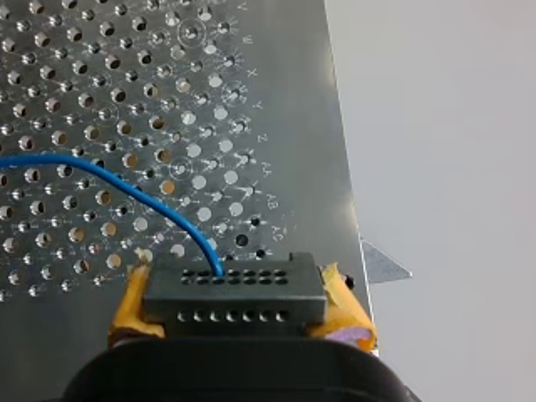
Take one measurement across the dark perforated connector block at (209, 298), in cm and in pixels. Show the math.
Real size: about 3.9 cm
Opposite edges: (144, 302), (323, 293)
Size in the image = sqrt((323 - 144)^2 + (302 - 293)^2) = 179 px
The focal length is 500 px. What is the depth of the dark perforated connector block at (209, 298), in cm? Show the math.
Distance from the camera = focal length * real size / size in the image = 500 * 3.9 / 179 = 10.9 cm
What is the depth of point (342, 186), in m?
0.310
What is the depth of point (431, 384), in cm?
33.7
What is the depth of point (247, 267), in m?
0.121
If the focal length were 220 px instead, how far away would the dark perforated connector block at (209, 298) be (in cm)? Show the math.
Distance from the camera = focal length * real size / size in the image = 220 * 3.9 / 179 = 4.8 cm
